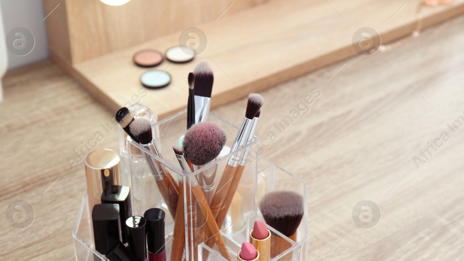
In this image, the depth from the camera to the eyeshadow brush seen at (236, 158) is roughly 34.8 in.
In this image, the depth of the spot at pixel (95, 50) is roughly 47.4 in.
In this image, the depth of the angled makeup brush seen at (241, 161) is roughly 34.9 in.
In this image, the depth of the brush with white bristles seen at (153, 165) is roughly 34.7 in.
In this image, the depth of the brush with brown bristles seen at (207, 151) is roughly 33.6 in.
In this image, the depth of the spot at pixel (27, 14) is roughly 47.1 in.
